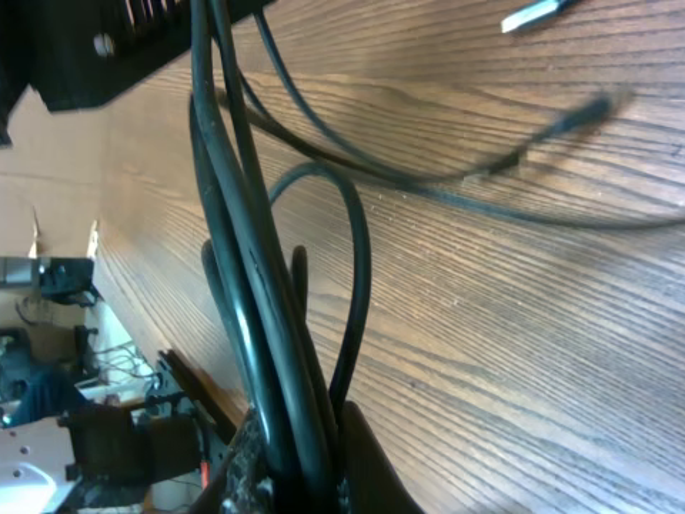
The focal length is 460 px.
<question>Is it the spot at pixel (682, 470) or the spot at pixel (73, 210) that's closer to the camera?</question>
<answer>The spot at pixel (682, 470).</answer>
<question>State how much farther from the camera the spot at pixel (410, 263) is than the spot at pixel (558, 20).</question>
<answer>7.3 cm.</answer>
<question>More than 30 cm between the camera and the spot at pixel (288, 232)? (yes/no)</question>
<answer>Yes.</answer>
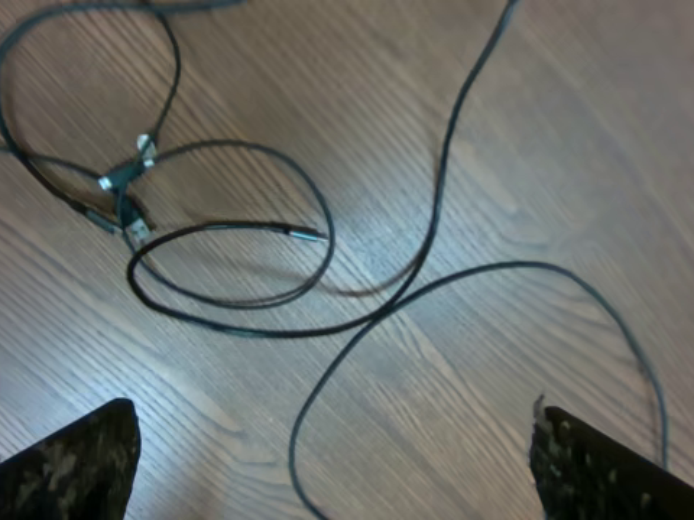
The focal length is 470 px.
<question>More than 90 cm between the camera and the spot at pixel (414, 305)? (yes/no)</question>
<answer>No.</answer>
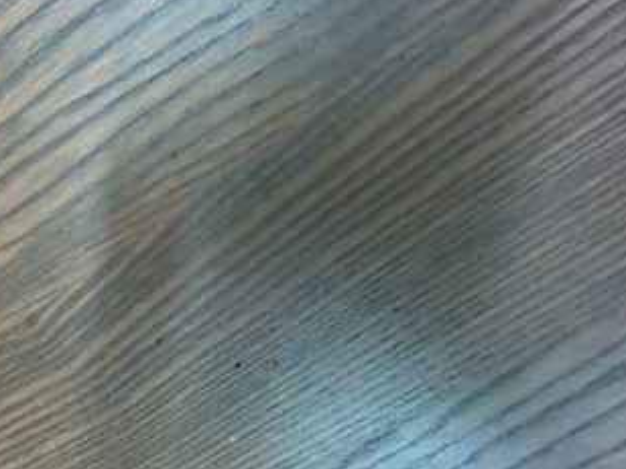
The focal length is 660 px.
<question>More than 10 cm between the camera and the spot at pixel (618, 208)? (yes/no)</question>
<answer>Yes.</answer>
